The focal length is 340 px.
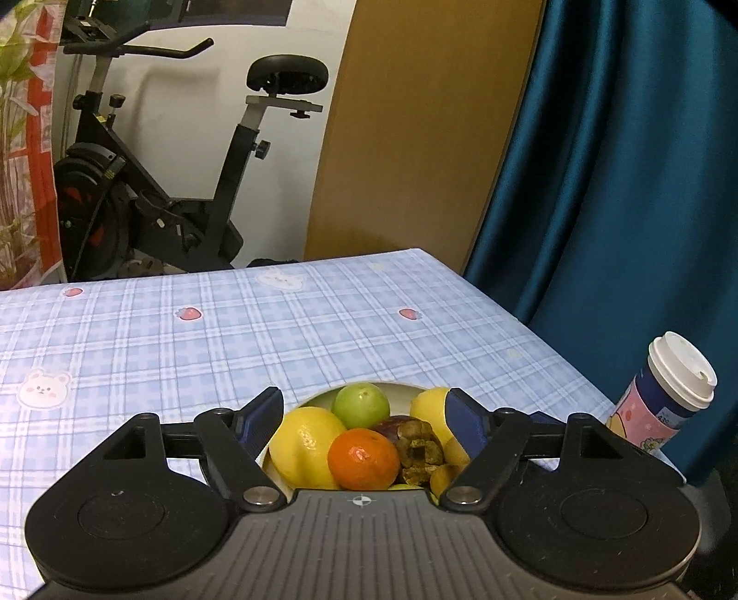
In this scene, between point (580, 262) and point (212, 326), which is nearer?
point (212, 326)

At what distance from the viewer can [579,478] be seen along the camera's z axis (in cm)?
5.7

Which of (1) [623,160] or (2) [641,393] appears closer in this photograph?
(2) [641,393]

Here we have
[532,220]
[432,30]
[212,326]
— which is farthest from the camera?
[532,220]

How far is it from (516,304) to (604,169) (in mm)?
312

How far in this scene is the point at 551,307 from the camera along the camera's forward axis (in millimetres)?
553

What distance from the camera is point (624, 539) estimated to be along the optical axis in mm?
37

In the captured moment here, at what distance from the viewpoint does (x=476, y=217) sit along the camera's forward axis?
0.64 meters

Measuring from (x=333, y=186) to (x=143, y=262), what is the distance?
0.80 metres

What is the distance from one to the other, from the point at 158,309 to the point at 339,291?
21.8cm

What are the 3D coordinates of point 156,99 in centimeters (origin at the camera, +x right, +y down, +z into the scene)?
(-70.0, -69.0, 81.8)

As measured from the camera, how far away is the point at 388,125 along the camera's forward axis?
0.52m

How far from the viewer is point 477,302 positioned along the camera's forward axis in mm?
497

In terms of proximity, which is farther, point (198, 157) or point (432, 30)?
point (198, 157)

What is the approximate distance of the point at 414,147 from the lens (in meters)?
0.55

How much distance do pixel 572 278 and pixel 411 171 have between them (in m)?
0.33

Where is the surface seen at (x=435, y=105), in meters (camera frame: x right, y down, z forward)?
(0.108, -0.343, 0.505)

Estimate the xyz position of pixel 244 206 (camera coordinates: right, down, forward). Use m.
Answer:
(-0.454, -0.376, 1.160)

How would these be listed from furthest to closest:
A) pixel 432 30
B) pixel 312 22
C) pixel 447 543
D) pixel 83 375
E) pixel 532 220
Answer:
pixel 312 22
pixel 532 220
pixel 432 30
pixel 83 375
pixel 447 543

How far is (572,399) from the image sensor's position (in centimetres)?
35.7

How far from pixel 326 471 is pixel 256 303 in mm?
241

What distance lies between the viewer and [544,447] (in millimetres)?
79

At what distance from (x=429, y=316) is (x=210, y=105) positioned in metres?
1.02
